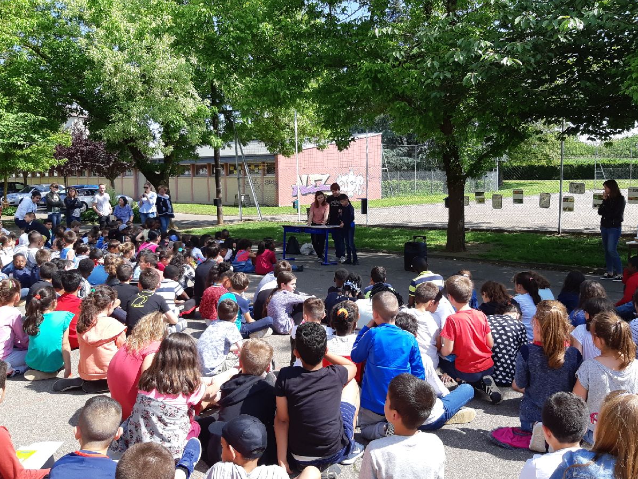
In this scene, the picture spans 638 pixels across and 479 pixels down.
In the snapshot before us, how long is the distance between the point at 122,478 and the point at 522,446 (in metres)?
3.31

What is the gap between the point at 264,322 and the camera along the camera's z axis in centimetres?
780

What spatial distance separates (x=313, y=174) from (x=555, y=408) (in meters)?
34.9

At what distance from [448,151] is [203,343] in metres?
10.0

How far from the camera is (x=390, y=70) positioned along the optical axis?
11442 millimetres

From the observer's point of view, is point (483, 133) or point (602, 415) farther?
point (483, 133)

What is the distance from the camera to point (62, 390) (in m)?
6.42

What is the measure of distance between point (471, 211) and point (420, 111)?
55.3 feet

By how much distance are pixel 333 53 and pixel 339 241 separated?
4.26 meters

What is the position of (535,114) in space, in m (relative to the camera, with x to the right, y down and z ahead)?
(4.37, -2.51, 12.16)

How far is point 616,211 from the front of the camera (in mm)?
11562

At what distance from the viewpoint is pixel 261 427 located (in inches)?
135

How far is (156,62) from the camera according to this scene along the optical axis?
20656 mm

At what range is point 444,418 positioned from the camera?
5200 millimetres

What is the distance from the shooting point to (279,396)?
168 inches

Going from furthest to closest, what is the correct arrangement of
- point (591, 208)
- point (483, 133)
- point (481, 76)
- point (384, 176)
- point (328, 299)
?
point (384, 176), point (591, 208), point (483, 133), point (481, 76), point (328, 299)

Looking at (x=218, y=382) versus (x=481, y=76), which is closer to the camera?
(x=218, y=382)

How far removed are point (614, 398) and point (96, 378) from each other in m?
5.14

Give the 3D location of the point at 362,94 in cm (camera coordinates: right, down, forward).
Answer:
(90, -300, 1255)

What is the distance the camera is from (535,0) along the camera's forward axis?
10043mm

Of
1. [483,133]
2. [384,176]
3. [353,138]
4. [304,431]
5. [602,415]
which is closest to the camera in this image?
[602,415]

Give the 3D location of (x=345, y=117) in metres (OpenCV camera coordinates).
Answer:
(0.62, -2.88, 14.36)

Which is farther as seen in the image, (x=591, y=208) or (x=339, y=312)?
(x=591, y=208)
